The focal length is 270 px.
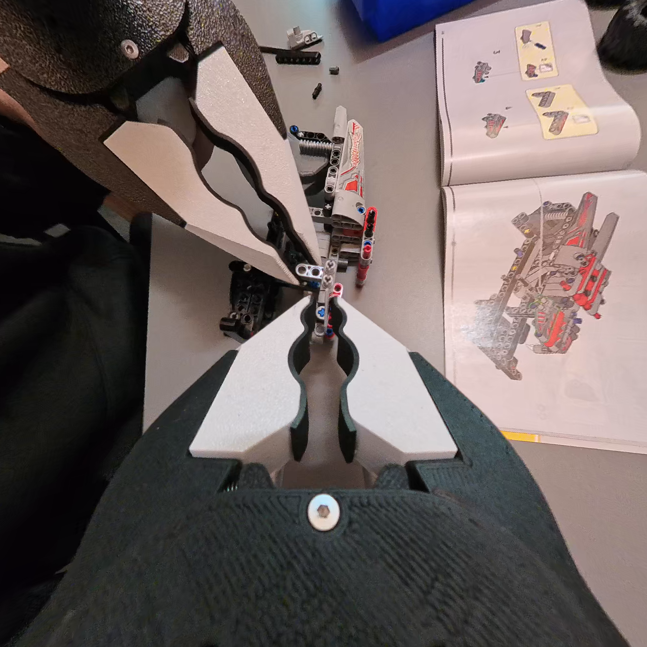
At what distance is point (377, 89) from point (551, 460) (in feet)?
1.144

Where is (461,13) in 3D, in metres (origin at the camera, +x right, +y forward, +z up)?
(0.141, 0.277, 0.316)

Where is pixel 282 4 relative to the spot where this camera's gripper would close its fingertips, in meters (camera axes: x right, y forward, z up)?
(-0.052, 0.193, 0.392)

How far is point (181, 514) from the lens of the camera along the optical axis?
0.049 metres

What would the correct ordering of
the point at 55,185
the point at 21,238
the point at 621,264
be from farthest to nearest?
the point at 21,238 → the point at 55,185 → the point at 621,264

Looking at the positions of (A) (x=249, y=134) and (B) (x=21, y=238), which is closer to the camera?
(A) (x=249, y=134)

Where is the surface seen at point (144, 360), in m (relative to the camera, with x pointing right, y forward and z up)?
(-0.180, 0.272, -0.037)

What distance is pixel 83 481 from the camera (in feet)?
0.755

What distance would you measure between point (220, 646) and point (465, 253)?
225mm

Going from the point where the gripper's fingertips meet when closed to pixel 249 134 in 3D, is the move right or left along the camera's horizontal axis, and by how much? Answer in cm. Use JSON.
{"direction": "left", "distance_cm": 3.4}

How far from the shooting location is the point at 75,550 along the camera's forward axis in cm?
23.5

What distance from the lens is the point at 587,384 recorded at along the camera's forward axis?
0.171 metres

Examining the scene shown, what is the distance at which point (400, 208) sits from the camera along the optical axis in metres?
0.234

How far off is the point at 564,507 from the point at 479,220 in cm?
18.9

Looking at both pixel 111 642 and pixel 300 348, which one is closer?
pixel 111 642

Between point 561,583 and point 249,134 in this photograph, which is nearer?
point 561,583

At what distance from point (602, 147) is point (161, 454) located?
1.024 ft

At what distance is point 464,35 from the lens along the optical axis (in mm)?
264

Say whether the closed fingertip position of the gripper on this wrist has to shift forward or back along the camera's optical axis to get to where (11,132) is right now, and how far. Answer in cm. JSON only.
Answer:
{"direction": "forward", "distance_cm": 3.0}

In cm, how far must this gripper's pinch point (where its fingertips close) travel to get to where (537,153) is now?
20.3

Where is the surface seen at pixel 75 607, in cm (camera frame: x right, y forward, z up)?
(-3.8, 4.2, -4.4)

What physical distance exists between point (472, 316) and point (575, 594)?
0.174 metres

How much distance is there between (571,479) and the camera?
16.1 centimetres

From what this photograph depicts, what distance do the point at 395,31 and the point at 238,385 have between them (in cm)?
39.2

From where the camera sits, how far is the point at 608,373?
17.0 centimetres

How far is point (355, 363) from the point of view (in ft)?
0.295

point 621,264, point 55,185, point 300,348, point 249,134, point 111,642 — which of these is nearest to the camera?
point 111,642
